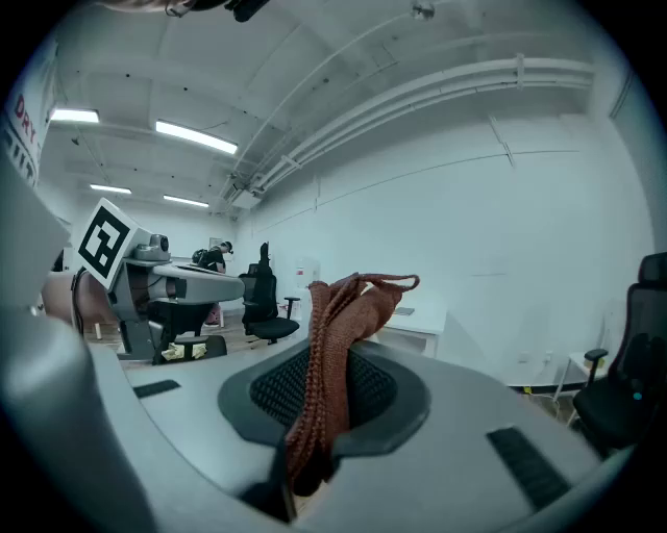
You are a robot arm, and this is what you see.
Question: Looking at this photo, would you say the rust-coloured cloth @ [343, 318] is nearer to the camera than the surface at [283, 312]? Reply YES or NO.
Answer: YES

